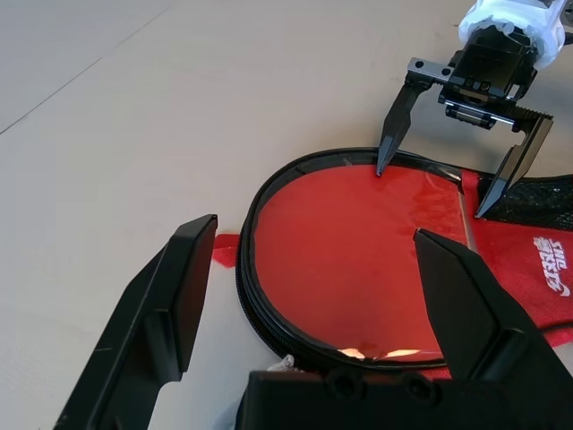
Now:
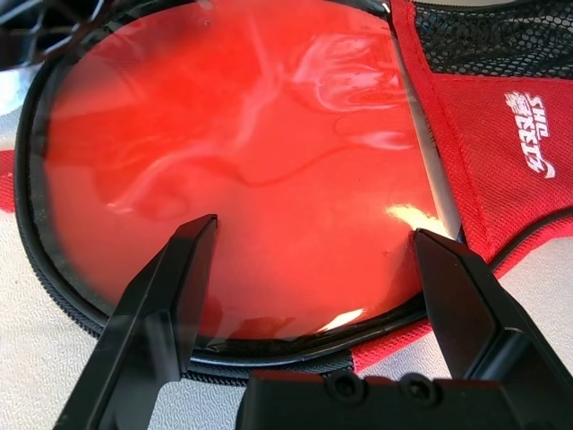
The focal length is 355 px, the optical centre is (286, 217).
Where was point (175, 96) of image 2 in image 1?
[331, 208]
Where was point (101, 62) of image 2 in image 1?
[292, 184]
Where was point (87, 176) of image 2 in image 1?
[275, 246]
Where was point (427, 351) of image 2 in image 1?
hidden
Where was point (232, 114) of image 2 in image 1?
[363, 223]
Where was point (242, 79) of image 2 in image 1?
[371, 203]
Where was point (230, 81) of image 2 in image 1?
[364, 204]
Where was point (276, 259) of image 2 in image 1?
[379, 312]
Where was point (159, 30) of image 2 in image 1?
[327, 170]
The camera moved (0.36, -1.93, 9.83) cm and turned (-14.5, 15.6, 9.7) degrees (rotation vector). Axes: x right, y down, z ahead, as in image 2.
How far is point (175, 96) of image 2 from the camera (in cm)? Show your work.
In image 1: (331, 208)
Lens distortion: small
Without the rotation = (331, 208) rotated by (14.5, -15.6, -9.7) degrees = (223, 116)
Shift in x = 223 - 175 = 48 px
Pixels from centre = 223 - 286 = -63 px
Depth = (focal length × move right - pixels from centre × move ahead) / shift = (355 × 0.36 - (-63) × 9.83) / 48 = (127.8 - (-619.29)) / 48 = 747.09 / 48 = 15.6 cm
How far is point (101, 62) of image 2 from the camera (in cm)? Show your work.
In image 1: (292, 184)
Lens distortion: small
Without the rotation = (292, 184) rotated by (14.5, -15.6, -9.7) degrees = (176, 94)
Shift in x = 176 - 101 = 75 px
Pixels from centre = 176 - 286 = -110 px
Depth = (focal length × move right - pixels from centre × move ahead) / shift = (355 × 0.36 - (-110) × 9.83) / 75 = (127.8 - (-1081.3)) / 75 = 1209.1 / 75 = 16.1 cm
